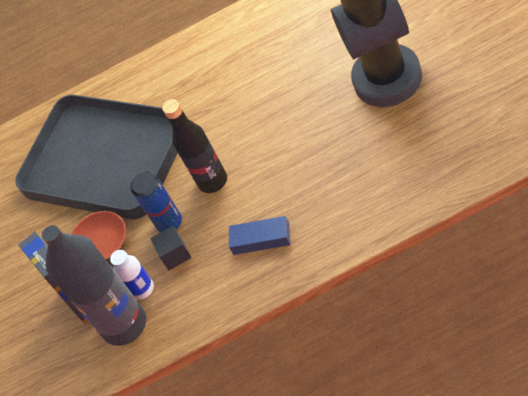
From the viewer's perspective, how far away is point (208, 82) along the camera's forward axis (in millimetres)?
2399

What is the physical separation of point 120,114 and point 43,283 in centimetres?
39.0

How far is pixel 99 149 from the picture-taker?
2.377m

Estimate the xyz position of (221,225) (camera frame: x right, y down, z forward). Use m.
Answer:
(-0.078, 0.050, 2.197)

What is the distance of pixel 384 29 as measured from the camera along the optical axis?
2.096 metres

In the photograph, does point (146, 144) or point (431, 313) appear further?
point (431, 313)

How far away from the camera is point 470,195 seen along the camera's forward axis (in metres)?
2.084

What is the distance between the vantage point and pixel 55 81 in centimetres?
347.7

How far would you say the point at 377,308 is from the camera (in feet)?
9.111

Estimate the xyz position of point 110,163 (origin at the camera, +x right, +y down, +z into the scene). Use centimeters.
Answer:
(-30.0, -6.7, 235.0)

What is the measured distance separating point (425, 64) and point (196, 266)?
577 millimetres

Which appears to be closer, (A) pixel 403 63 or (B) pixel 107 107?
(A) pixel 403 63

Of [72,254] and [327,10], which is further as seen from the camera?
[327,10]

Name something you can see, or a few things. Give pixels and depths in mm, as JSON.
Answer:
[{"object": "block", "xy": [259, 235], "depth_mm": 2128}, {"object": "tray", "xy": [96, 154], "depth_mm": 2372}]

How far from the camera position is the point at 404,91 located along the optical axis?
7.257ft

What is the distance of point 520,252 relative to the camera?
2754 mm

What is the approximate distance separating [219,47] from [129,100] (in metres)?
0.211

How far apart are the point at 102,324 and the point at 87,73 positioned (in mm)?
1540
